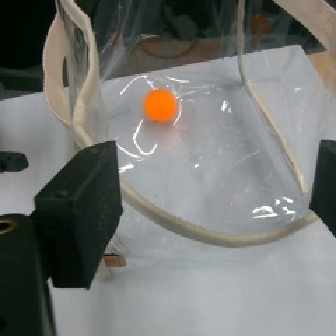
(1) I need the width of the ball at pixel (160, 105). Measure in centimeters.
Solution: 4.3 cm
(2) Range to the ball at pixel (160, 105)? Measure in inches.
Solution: 14.5 in
